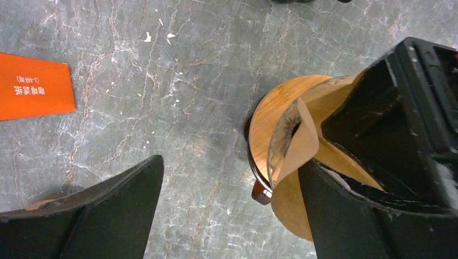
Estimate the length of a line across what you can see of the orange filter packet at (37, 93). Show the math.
Real size ≈ 5.1 cm
Edges: (37, 59), (37, 115)
Apparent size = 115 − 59 = 56 px
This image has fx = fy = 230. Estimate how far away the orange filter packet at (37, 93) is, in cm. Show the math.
Distance from the camera = focal length × real size / apparent size = 230 × 5.1 / 56 = 20.9 cm
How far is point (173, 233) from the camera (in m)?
0.297
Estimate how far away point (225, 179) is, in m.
0.289
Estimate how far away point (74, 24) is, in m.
0.252
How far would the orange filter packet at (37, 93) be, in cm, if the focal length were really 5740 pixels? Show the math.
Distance from the camera = focal length × real size / apparent size = 5740 × 5.1 / 56 = 522.7 cm
